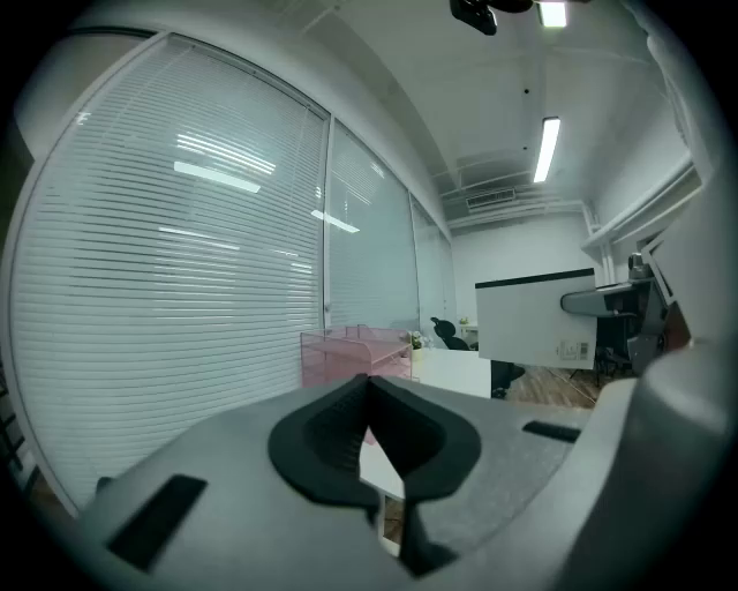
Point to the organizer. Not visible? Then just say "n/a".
(345, 353)
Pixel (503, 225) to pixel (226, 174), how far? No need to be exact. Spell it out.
four hundred fifty-six centimetres
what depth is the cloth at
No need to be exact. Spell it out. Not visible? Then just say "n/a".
n/a
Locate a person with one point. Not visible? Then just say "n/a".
n/a
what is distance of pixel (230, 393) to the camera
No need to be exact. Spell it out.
forty centimetres
